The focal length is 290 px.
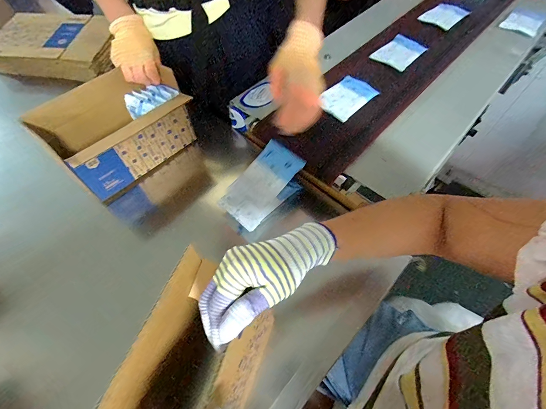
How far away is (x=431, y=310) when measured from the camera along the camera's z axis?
0.65 meters

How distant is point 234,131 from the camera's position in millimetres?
707

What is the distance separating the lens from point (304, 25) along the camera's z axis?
0.46m

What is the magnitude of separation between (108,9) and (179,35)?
0.474ft

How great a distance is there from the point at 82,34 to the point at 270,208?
73.3cm

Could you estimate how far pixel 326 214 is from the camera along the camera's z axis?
62.8 centimetres

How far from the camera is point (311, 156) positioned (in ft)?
1.89

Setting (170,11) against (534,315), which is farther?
(170,11)

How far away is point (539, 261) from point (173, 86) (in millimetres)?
591

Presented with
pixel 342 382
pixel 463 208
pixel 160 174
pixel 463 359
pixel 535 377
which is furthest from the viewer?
pixel 160 174

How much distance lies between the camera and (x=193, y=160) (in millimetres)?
736

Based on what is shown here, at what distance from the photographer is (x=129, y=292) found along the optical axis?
1.04 meters

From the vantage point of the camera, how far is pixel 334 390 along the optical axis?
1.807ft

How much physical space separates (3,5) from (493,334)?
1810mm

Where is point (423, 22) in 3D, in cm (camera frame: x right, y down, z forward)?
(41.4, -50.0, 80.4)

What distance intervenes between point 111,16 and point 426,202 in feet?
2.13

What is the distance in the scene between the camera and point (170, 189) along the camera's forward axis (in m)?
0.74

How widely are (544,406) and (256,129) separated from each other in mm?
544

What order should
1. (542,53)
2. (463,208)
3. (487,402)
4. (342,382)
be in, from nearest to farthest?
1. (487,402)
2. (463,208)
3. (342,382)
4. (542,53)

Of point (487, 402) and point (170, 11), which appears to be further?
point (170, 11)

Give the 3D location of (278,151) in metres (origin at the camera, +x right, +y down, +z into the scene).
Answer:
(0.011, -0.102, 0.563)

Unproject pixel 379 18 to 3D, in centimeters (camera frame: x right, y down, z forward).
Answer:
(36.5, -63.9, 100.5)
